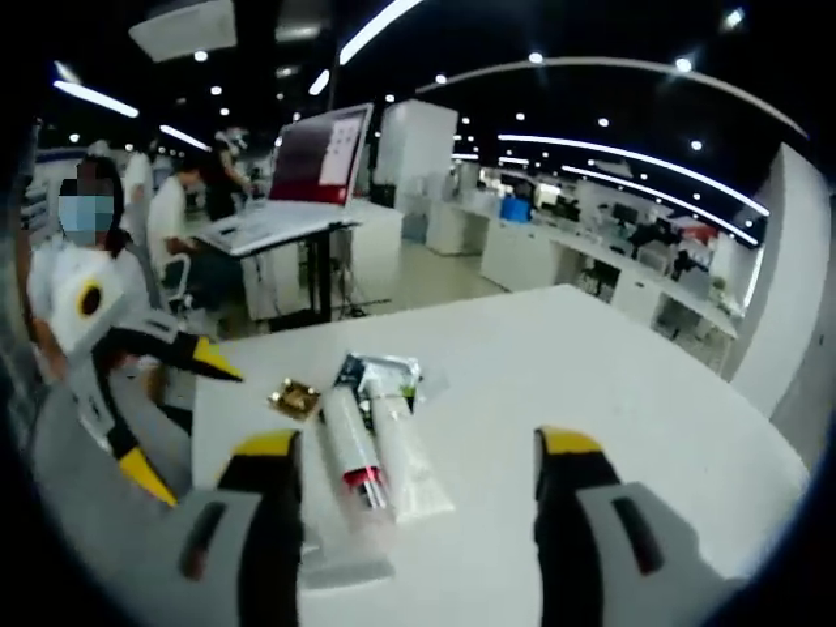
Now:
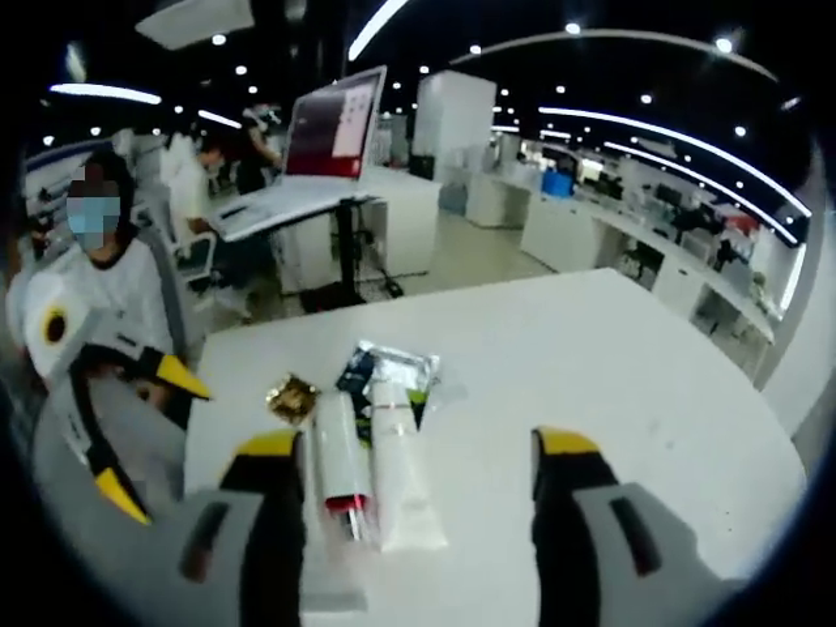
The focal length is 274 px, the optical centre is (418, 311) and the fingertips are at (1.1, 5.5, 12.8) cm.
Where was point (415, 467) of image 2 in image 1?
[416, 445]
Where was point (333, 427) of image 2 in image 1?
[342, 414]
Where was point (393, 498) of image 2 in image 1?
[402, 474]
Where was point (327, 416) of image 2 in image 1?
[334, 406]
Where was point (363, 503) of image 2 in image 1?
[377, 475]
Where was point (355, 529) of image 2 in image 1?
[372, 499]
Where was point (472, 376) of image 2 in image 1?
[456, 376]
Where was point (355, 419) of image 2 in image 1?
[358, 409]
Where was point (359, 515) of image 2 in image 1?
[374, 486]
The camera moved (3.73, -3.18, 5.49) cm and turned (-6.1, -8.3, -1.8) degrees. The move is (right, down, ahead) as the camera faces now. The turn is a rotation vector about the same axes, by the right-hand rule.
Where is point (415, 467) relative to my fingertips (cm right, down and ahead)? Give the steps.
Same point in image 1: (416, 445)
Lens distortion: too large to triangulate
Depth ≈ 23.2 cm
Right of the camera ≈ -0.2 cm
Down from the camera ≈ 14.9 cm
From the fingertips = (right, down, depth) − fingertips = (-0.2, 14.9, 23.2) − (1.1, 5.5, 12.8) = (-1.3, 9.4, 10.4) cm
Between the fingers? no
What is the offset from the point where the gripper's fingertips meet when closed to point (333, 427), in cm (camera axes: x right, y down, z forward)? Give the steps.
Same point in image 1: (342, 414)
Lens distortion: small
With the camera's turn undone = (342, 414) rotated by (6.1, 8.3, 1.8) degrees = (383, 378)
Parallax in x = 383 − 333 = 50 px
Pixels from centre = 383 − 418 = -35 px
Depth = (focal length × move right − pixels from centre × move ahead) ÷ parallax = (274 × 3.73 − (-35) × 5.49) ÷ 50 = (1022.02 − (-192.15)) ÷ 50 = 1214.17 ÷ 50 = 24.3 cm
Right of the camera ≈ -8.3 cm
Down from the camera ≈ 11.4 cm
From the fingertips = (right, down, depth) − fingertips = (-8.3, 11.4, 24.3) − (1.1, 5.5, 12.8) = (-9.4, 5.9, 11.5) cm
Between the fingers? no
